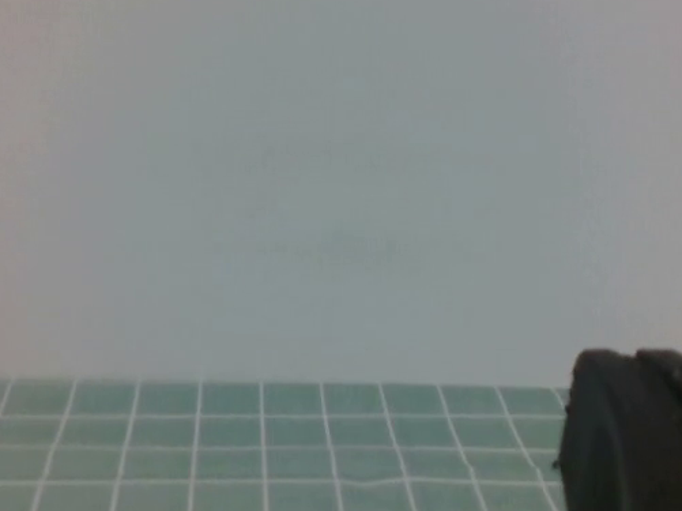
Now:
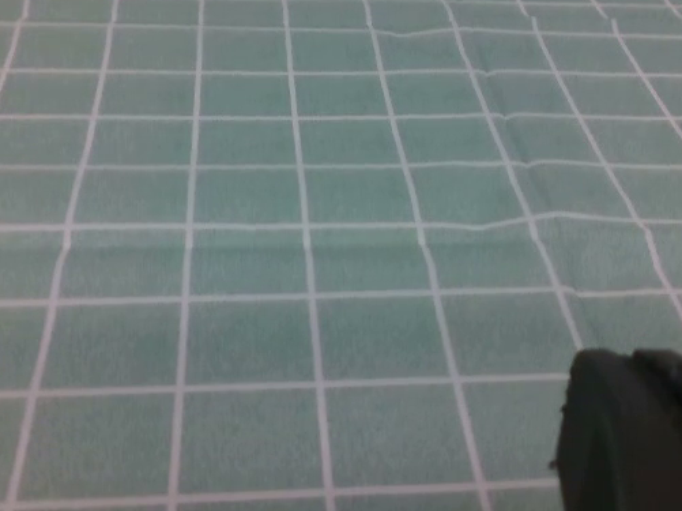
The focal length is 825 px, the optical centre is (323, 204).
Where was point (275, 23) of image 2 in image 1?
[255, 475]
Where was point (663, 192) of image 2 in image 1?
out of view
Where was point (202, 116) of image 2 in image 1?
out of view
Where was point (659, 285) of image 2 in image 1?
out of view
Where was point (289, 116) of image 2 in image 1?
out of view
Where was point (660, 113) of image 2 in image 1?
out of view
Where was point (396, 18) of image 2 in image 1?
[357, 466]
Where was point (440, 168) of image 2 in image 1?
out of view
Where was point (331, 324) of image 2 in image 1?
out of view
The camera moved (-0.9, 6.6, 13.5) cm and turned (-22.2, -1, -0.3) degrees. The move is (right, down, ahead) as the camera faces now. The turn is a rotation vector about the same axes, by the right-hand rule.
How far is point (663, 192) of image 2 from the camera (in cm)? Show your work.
In image 1: out of view, so can't triangulate
Estimated depth ≈ 42.0 cm
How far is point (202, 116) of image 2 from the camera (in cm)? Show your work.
In image 1: out of view, so can't triangulate
Estimated depth ≈ 44.6 cm
